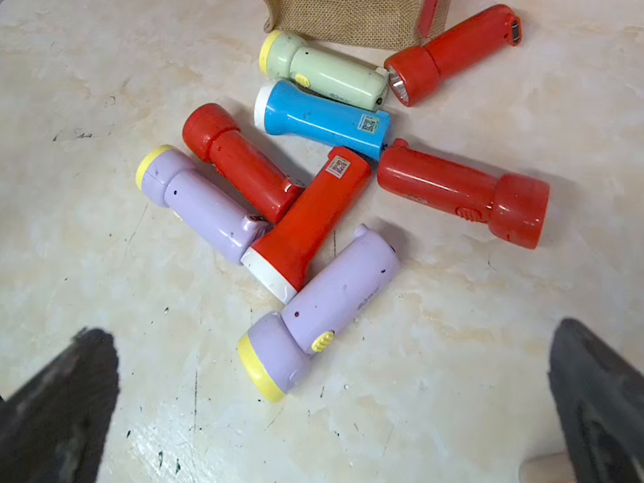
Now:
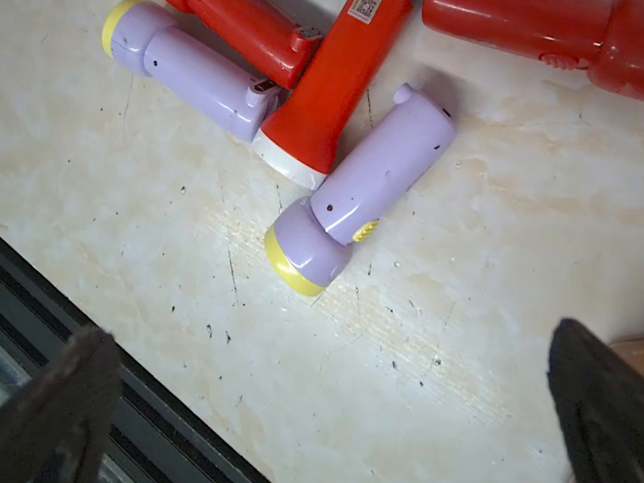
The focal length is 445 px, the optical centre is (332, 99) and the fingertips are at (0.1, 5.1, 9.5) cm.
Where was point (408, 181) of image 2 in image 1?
[360, 298]
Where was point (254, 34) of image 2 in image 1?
[255, 178]
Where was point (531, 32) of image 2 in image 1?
[448, 192]
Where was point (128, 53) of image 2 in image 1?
[155, 183]
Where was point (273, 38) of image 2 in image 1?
[269, 182]
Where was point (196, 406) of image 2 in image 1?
out of view
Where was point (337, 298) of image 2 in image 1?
[290, 421]
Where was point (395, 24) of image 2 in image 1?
[358, 182]
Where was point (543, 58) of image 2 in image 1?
[457, 212]
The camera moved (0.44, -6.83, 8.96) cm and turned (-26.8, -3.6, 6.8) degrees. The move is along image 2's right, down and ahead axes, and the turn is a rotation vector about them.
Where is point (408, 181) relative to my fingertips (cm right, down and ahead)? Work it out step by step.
In image 1: (360, 298)
Lens distortion: small, but non-square pixels can throw off triangulation
Depth by eye ≈ 23.7 cm
Right of the camera ≈ 4.0 cm
Down from the camera ≈ 4.1 cm
Offset = (right, down, depth) - fingertips = (4.0, 4.1, 23.7) - (0.1, 5.1, 9.5) = (3.9, -1.0, 14.2) cm
Between the fingers? no
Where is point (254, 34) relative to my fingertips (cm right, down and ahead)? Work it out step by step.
In image 1: (255, 178)
Lens distortion: small, but non-square pixels can throw off triangulation
Depth by eye ≈ 26.6 cm
Right of the camera ≈ -4.7 cm
Down from the camera ≈ -3.6 cm
Offset = (right, down, depth) - fingertips = (-4.7, -3.6, 26.6) - (0.1, 5.1, 9.5) = (-4.8, -8.7, 17.1) cm
Between the fingers? no
